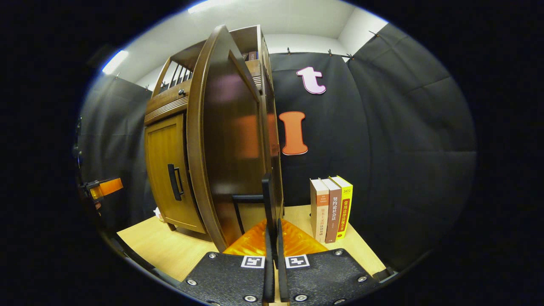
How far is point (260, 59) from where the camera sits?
349 mm

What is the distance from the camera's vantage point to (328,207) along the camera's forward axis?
40.3cm

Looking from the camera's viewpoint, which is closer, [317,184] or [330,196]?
[330,196]

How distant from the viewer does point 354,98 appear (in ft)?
2.641

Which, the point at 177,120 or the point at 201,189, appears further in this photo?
the point at 177,120

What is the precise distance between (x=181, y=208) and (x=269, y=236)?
520mm

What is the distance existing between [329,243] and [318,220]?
0.501 ft

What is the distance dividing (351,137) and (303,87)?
52.2cm

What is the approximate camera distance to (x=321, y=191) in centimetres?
40.3

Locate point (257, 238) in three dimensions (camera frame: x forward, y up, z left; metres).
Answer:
(0.095, -0.079, 0.013)

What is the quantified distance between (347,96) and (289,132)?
1.860ft

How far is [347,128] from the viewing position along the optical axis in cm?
82.2

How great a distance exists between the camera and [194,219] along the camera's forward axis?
16.46 inches

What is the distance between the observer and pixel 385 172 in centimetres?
65.8

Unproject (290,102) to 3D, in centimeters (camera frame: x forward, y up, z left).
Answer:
(85.6, 41.5, -11.2)

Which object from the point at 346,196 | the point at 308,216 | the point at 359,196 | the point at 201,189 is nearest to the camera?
the point at 201,189

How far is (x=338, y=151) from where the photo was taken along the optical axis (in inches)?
32.92

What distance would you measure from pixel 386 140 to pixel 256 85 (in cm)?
83.3

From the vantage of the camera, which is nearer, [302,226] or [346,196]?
[346,196]

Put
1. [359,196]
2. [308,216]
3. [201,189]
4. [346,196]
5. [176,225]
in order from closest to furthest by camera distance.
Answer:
[201,189]
[346,196]
[176,225]
[308,216]
[359,196]

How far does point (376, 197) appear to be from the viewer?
2.338ft

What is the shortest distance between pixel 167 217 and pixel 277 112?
96.0cm

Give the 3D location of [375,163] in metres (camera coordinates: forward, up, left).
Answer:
(0.746, -0.060, -0.704)
